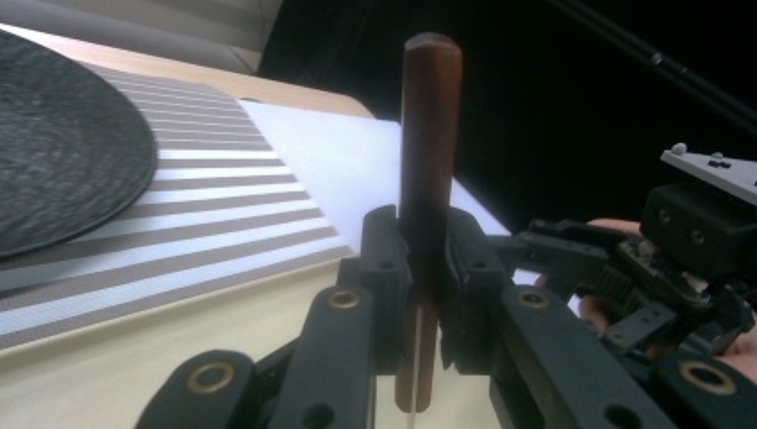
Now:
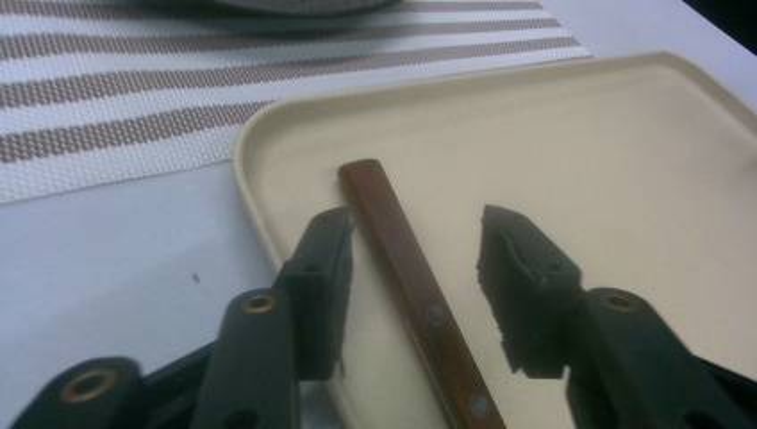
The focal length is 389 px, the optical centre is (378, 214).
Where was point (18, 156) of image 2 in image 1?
out of view
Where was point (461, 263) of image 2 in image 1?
out of view
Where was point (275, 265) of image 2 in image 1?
out of view
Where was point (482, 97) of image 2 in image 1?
[189, 321]
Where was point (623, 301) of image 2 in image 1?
on the gripper
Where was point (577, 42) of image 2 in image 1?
[336, 231]
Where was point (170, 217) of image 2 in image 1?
out of view
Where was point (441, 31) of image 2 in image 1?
[175, 237]
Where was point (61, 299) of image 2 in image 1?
out of view
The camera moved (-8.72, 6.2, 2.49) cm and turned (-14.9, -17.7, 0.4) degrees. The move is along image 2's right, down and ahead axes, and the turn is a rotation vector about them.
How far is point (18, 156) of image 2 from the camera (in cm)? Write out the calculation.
In image 1: out of view, so can't triangulate
Estimated depth ≈ 11.6 cm
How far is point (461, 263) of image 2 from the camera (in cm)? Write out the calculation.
In image 1: out of view, so can't triangulate
Estimated depth ≈ 14.4 cm
